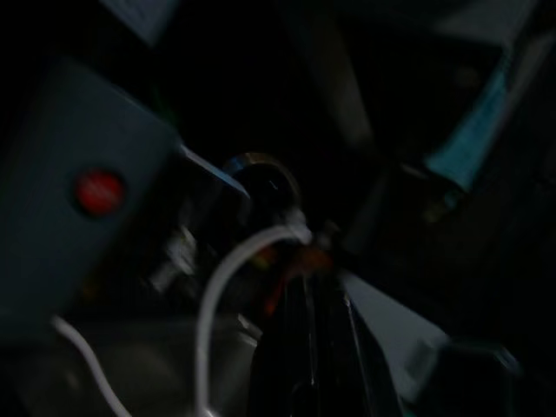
From the camera's point of view, is the spot at (72, 343) more than 620 mm away?
=> no
Work out how far the spot at (95, 344) is from the camera's viewpoint.
=> 397 mm
Give the range difference of the spot at (147, 302) relative to the spot at (201, 331).
=> 83 mm
Estimate depth: the spot at (82, 110).
=> 282 mm
Along the viewing direction, how far away is the spot at (89, 175)?
=> 292 mm
How far is the spot at (72, 343) away from the spot at (81, 206)?
=> 166 mm
Find the distance between the spot at (95, 344) and the spot at (147, 302).
=> 103 mm
Estimate depth: the spot at (81, 206).
=> 297 mm
